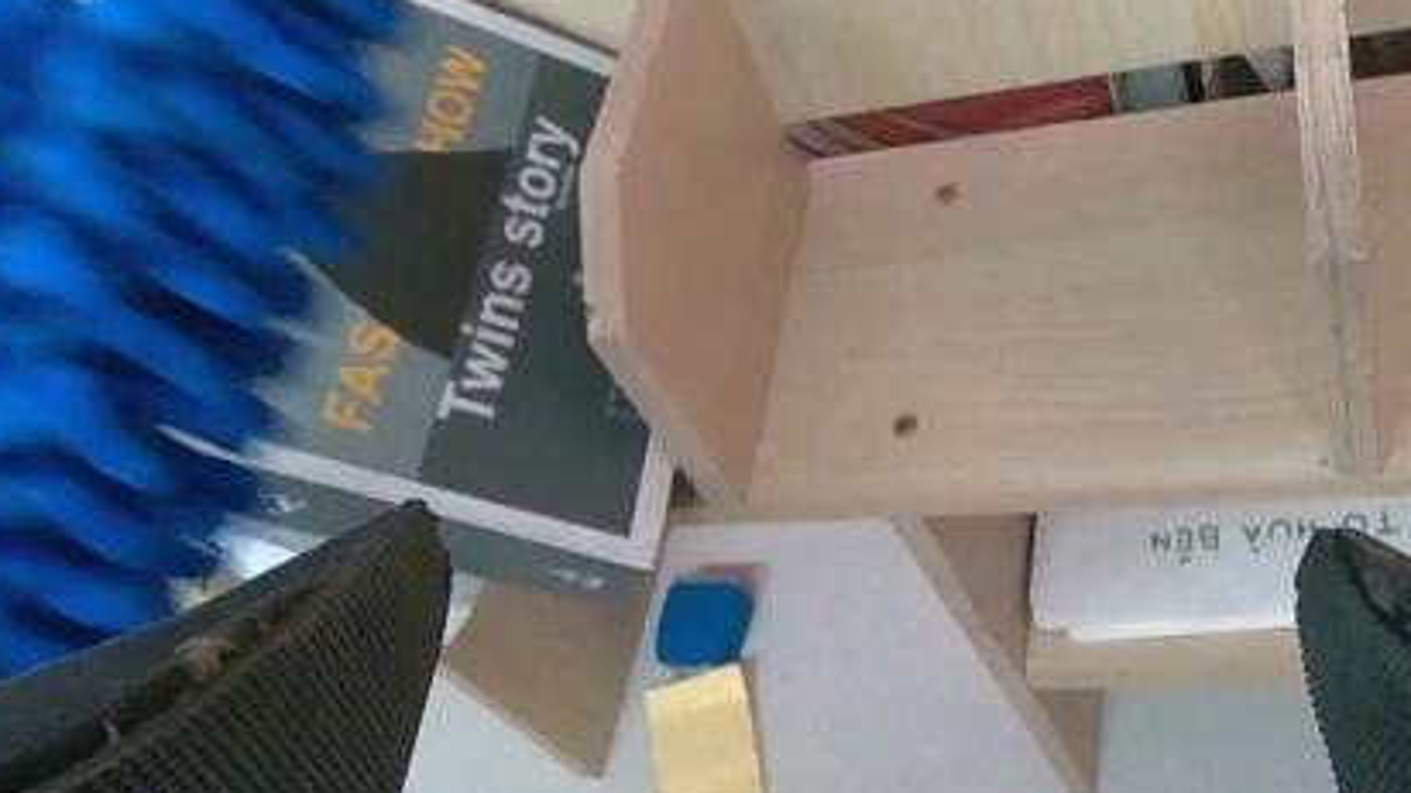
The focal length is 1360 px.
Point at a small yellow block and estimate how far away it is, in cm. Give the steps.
Pixel: (702, 732)
Edges: (656, 758), (757, 741)
Apparent size = √((757 - 656)² + (758 - 741)²) = 102 px
Physical size ≈ 5.2 cm
Depth = focal length · physical size / apparent size = 1360 · 5.2 / 102 = 69.3 cm
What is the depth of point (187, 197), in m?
0.200
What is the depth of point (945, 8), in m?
0.420
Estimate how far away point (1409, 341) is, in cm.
37.1
